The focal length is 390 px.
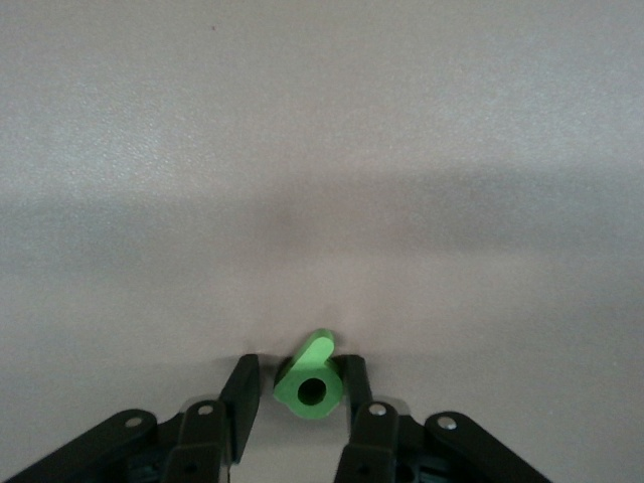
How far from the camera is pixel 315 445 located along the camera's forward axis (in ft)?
0.532

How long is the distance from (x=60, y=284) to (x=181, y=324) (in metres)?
0.049

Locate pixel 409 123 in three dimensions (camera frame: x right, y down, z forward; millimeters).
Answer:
(30, -44, 140)

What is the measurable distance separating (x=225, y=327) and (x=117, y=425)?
0.172 ft

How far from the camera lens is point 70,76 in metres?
0.137

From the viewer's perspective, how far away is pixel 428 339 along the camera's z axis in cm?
15.4

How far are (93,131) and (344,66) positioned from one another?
0.094 metres

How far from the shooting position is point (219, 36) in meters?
0.135

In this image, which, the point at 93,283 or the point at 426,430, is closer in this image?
the point at 426,430

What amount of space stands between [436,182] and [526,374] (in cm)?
8.7

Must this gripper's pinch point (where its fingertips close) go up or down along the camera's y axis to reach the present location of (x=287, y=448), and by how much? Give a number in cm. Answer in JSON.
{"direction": "down", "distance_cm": 2.3}

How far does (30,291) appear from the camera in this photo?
150mm

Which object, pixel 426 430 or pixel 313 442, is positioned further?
pixel 313 442

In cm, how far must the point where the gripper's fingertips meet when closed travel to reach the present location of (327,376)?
2.4

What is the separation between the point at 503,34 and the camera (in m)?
0.135

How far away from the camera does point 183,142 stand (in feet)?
0.463

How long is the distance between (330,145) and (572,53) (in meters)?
0.091

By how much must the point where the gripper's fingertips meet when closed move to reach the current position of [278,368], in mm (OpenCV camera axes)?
(-8, -13, -8)

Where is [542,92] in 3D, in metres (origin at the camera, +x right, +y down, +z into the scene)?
(0.078, -0.055, 0.138)

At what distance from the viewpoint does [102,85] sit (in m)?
0.138

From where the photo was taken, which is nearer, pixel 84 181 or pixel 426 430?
pixel 426 430

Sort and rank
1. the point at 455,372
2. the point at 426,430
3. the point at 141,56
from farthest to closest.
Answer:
1. the point at 455,372
2. the point at 141,56
3. the point at 426,430

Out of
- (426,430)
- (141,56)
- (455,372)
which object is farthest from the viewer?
(455,372)

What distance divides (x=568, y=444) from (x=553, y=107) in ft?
0.450

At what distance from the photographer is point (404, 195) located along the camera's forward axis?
0.475 ft

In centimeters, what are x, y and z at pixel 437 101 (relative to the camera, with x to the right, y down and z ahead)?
(4.0, -5.2, 13.9)

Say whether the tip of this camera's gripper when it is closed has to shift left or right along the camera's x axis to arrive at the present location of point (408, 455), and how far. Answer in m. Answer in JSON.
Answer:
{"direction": "right", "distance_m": 0.033}
